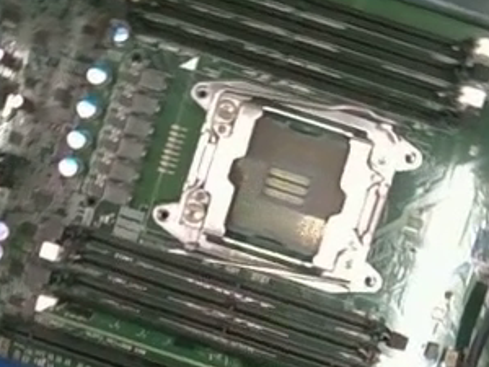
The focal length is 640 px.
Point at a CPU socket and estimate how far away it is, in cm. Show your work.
Pixel: (292, 173)
Endpoints: (194, 154), (380, 214)
Size in the image = √((380 − 194)² + (214 − 154)²) = 195 px
Actual size ≈ 8.4 cm
Distance from the camera = focal length × actual size / size in the image = 640 × 8.4 / 195 = 27.6 cm
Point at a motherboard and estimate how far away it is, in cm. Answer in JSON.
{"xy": [251, 193], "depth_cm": 27.7}
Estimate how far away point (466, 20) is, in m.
0.272
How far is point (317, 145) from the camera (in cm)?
27.6
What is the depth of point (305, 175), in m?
0.276
